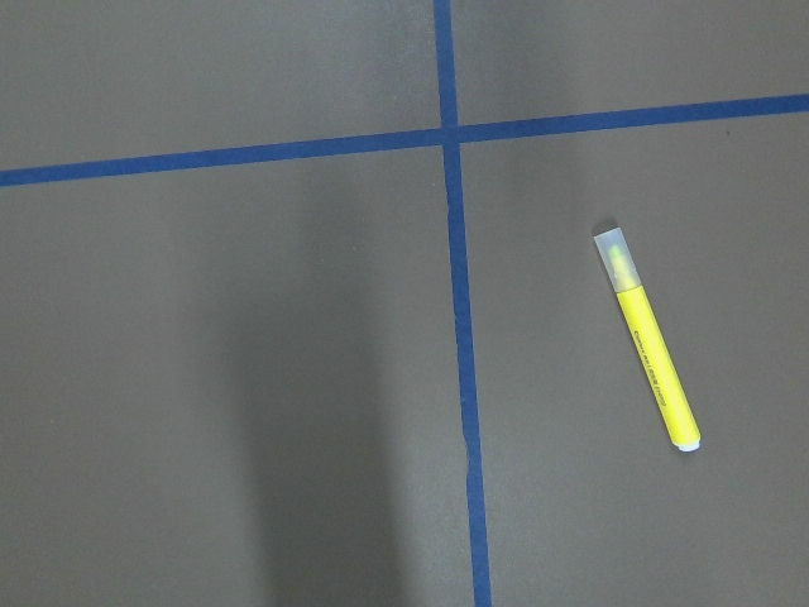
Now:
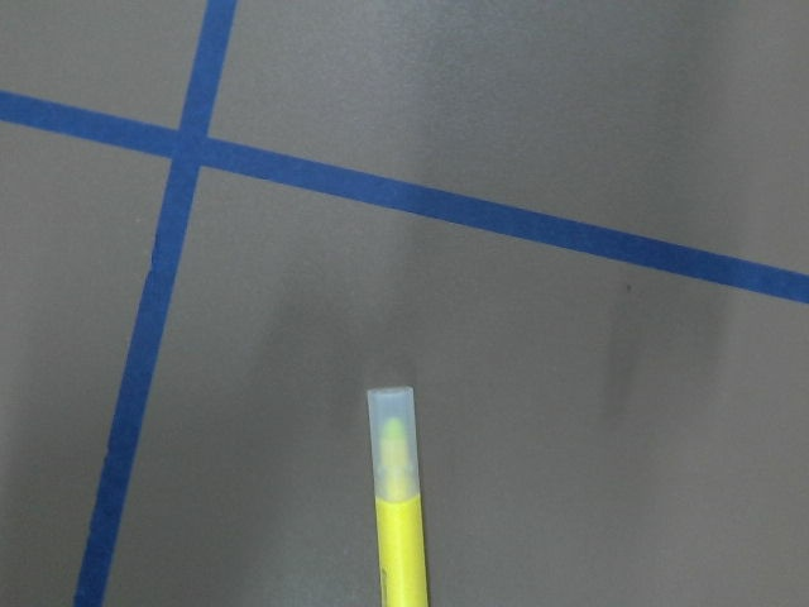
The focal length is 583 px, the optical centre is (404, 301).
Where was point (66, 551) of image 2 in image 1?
[448, 379]
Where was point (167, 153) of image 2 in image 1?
[438, 143]
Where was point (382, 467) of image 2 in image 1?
[615, 274]
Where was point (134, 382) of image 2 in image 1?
[458, 273]
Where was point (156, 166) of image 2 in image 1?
[434, 152]
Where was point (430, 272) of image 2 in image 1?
[606, 160]
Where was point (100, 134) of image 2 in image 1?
[399, 144]
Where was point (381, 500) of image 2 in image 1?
[620, 292]
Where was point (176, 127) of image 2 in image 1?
[439, 126]
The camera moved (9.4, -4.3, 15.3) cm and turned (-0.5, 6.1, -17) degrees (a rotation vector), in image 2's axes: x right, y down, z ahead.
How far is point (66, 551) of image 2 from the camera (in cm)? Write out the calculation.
Same point in image 1: (448, 379)
Lens distortion: small
Corrected for the turn = (448, 379) rotated by (0.5, -6.1, 17) degrees = (363, 374)
Shift in x = 363 − 66 = 297 px
Pixels from centre = 363 − 404 = -41 px
Depth = (focal length × move right − pixels from centre × move ahead) / shift = (583 × 9.4 − (-41) × 15.3) / 297 = (5480.2 − (-627.3)) / 297 = 6107.5 / 297 = 20.6 cm
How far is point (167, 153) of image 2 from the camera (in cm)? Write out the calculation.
Same point in image 1: (438, 143)
Lens distortion: small
Corrected for the turn = (438, 143) rotated by (0.5, -6.1, 17) degrees = (422, 146)
Shift in x = 422 − 167 = 255 px
Pixels from centre = 422 − 404 = 18 px
Depth = (focal length × move right − pixels from centre × move ahead) / shift = (583 × 9.4 − 18 × 15.3) / 255 = (5480.2 − 275.4) / 255 = 5204.8 / 255 = 20.4 cm
